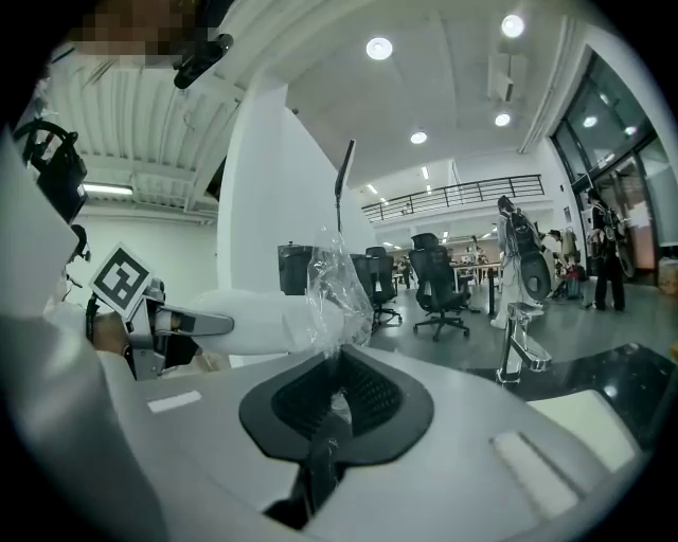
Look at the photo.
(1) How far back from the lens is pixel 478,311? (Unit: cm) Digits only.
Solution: 204.7
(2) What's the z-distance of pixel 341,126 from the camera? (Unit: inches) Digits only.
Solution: 159.0
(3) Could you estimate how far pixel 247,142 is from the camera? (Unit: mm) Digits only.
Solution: 603
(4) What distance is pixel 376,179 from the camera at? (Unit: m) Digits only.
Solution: 6.846
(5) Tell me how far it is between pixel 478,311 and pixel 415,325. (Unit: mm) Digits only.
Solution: 1249
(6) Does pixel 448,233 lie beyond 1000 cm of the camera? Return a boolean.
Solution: false
